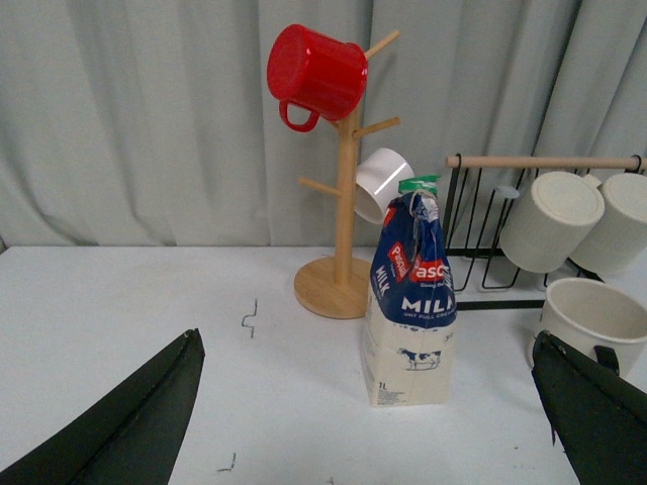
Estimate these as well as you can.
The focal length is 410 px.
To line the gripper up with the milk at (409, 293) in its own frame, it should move 58 mm right and 116 mm down.
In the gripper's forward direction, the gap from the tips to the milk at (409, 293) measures 175 mm.
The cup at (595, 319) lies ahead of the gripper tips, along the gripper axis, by 253 mm.
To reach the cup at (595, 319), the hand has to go right.
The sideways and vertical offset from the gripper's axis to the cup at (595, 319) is 282 mm right and 210 mm down.
